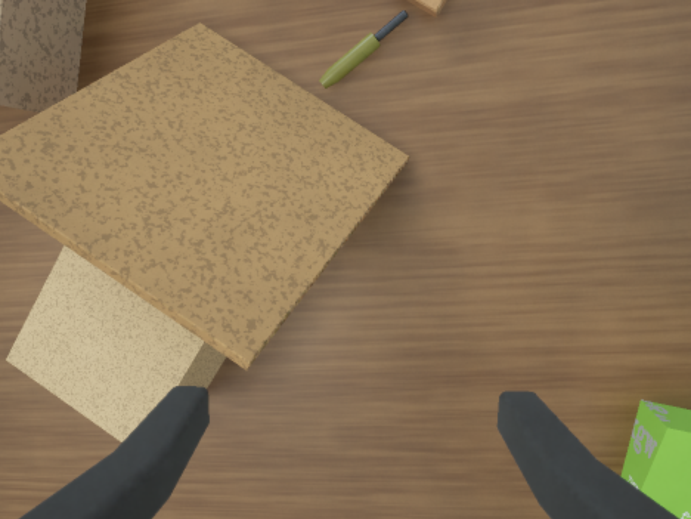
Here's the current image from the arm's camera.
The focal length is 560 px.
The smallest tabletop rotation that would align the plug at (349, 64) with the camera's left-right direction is 38 deg.
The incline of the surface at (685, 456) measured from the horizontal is 14 deg.
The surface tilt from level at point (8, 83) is 90 deg.
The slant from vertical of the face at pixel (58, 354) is 90 deg.
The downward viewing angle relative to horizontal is 78 deg.
